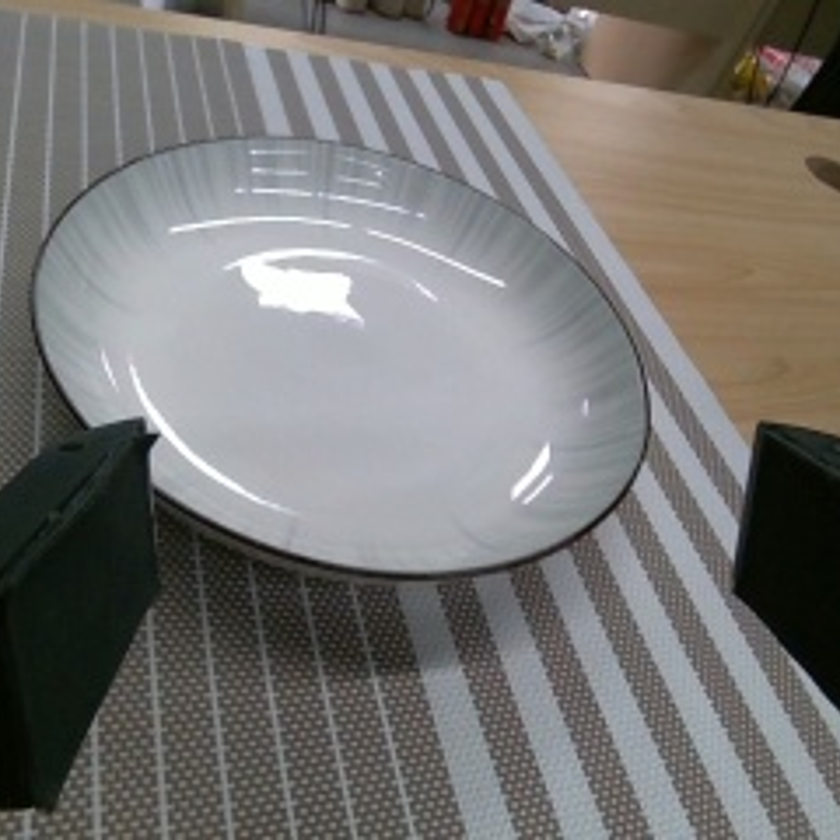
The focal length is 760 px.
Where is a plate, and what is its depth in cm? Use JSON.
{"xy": [302, 302], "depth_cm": 25.6}
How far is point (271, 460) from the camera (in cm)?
21.2
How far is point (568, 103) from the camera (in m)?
0.44
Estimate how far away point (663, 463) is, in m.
0.26
